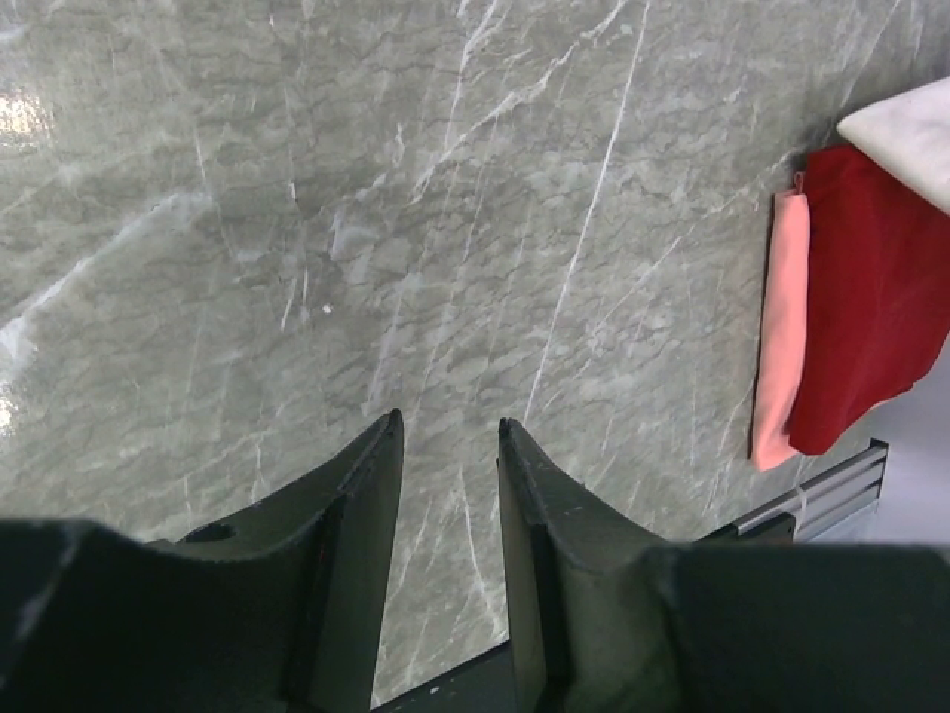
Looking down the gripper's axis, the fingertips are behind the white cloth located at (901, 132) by 284 millimetres.
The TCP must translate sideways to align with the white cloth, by 289 millimetres to the right.
